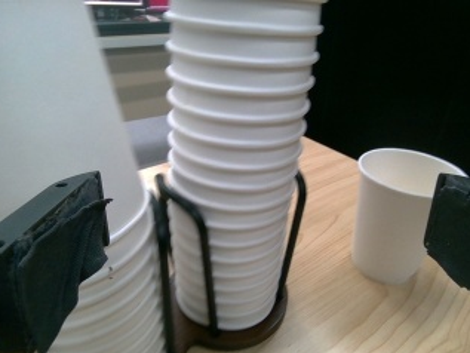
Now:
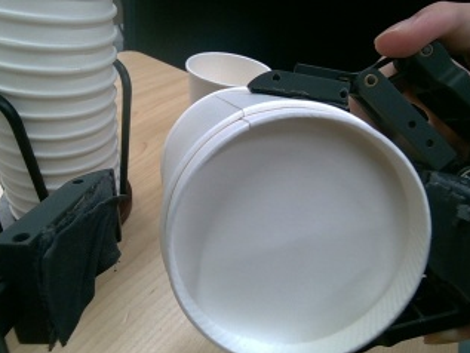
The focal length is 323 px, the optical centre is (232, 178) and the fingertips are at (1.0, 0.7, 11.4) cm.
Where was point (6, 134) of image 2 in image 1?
[193, 237]
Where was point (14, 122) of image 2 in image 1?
[201, 228]
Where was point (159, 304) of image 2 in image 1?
out of view
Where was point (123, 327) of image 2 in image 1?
out of view
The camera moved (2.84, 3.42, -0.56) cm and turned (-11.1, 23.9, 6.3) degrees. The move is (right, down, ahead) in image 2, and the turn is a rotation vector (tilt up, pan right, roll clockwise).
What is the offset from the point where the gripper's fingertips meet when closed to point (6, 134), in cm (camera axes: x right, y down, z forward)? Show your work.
Match in image 1: (193, 237)
Lens distortion: small
Corrected for the turn = (193, 237) rotated by (11.1, -23.9, -6.3) degrees = (46, 190)
Parallax in y = 190 - 134 = 56 px
Pixels from centre = 190 - 178 = 12 px
Depth = (focal length × move down - pixels from centre × move ahead) / parallax = (323 × 3.42 - 12 × (-0.56)) / 56 = (1104.66 - (-6.72)) / 56 = 1111.38 / 56 = 19.8 cm
Right of the camera = (x - centre x) × depth / focal length = (6 - 232) × 19.8 / 323 = -13.9 cm
Down from the camera = (y - centre y) × depth / focal length = (134 - 178) × 19.8 / 323 = -2.7 cm
From the fingertips = (right, down, depth) - fingertips = (-13.9, -2.7, 19.8) - (1.0, 0.7, 11.4) = (-14.9, -3.4, 8.4) cm
If I closed now, would that point be between the fingertips? no
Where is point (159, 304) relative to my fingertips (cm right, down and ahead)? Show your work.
Match in image 1: out of view, so can't triangulate
Estimated depth ≈ 23.1 cm
Right of the camera = (x - centre x) × depth / focal length = (159 - 232) × 23.1 / 323 = -5.2 cm
Down from the camera = (y - centre y) × depth / focal length = (304 - 178) × 23.1 / 323 = 9.0 cm
From the fingertips = (right, down, depth) - fingertips = (-5.2, 9.0, 23.1) - (1.0, 0.7, 11.4) = (-6.2, 8.3, 11.7) cm
If I closed now, would that point be between the fingertips? no
